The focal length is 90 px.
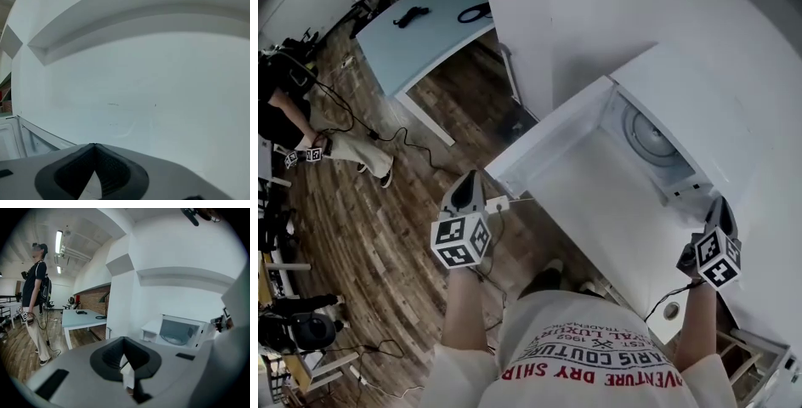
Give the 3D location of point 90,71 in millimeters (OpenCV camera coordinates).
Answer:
(-166, -143, 429)

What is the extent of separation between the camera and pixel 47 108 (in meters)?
0.533

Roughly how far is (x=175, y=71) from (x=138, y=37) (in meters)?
0.203

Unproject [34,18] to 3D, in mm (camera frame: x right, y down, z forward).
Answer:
(-579, -587, 318)

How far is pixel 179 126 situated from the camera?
0.354 meters

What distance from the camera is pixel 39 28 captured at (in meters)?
0.306

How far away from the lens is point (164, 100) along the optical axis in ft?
1.192

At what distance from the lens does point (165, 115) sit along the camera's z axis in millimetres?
365

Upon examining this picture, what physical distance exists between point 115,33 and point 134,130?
44.9cm

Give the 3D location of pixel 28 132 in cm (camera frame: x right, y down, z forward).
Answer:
(-36.8, 14.0, 23.3)

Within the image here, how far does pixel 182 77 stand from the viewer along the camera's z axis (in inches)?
13.47

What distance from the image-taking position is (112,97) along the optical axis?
0.410 m

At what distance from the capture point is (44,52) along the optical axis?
0.508 metres

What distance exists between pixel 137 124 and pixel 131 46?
1.068 ft

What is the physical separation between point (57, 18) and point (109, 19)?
10.32 inches

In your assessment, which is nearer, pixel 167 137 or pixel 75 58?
pixel 167 137

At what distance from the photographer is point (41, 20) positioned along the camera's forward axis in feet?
0.979

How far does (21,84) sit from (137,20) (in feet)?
2.575

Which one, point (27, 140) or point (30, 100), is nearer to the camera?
point (27, 140)

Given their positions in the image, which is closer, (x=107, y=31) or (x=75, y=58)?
(x=107, y=31)

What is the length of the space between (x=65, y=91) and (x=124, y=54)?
398 mm
